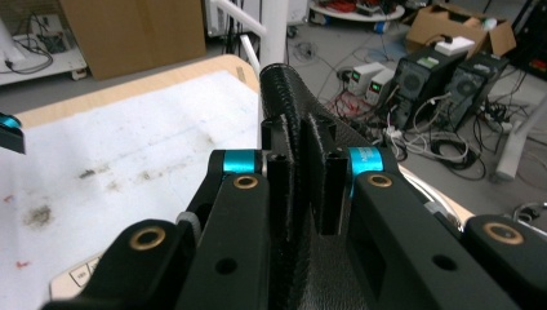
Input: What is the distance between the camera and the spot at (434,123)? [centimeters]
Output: Approximately 146.9 cm.
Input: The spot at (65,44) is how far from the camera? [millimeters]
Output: Approximately 1835 mm.
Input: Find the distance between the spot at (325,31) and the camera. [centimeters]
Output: Approximately 249.7 cm.
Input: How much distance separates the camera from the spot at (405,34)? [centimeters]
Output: Approximately 253.1 cm.
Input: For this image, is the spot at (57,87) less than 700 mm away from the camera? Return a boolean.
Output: False
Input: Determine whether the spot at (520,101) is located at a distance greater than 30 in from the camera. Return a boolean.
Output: True
